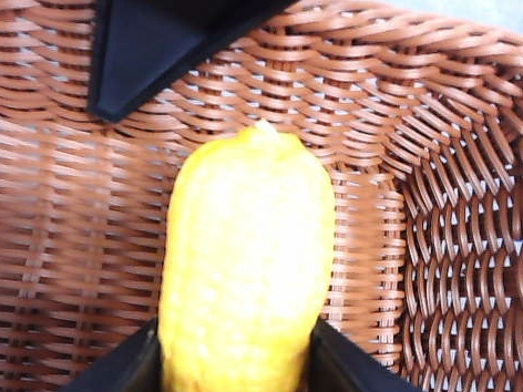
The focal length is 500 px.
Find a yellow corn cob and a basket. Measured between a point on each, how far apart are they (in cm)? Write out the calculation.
Yellow corn cob: at (252, 206), depth: about 13.6 cm
Basket: at (20, 206), depth: about 19.0 cm
Offset in the image plane: about 8.5 cm
Depth offset = 19.0 - 13.6 = 5.4 cm
Distance = sqrt(offset in the image plane^2 + depth offset^2) = sqrt(8.5^2 + 5.4^2) = 10.1 cm
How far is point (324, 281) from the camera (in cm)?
14.1
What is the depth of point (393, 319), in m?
0.21
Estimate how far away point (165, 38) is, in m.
0.17
